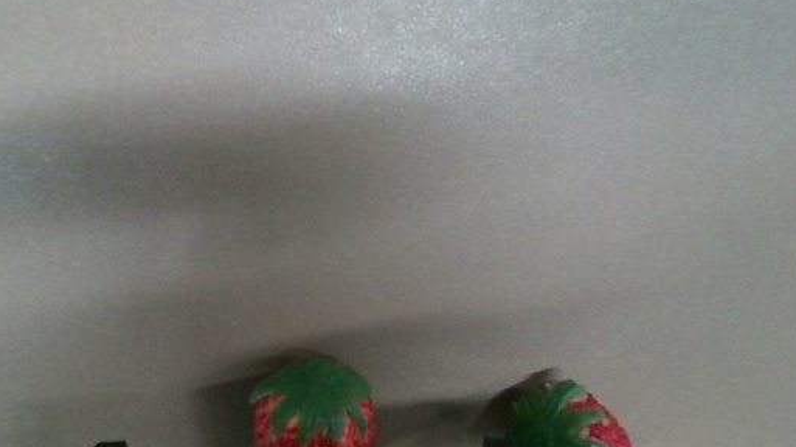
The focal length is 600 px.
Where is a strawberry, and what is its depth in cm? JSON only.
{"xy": [314, 413], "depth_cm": 14.0}
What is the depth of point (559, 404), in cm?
15.5
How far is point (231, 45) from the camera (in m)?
0.144
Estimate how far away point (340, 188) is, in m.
0.153
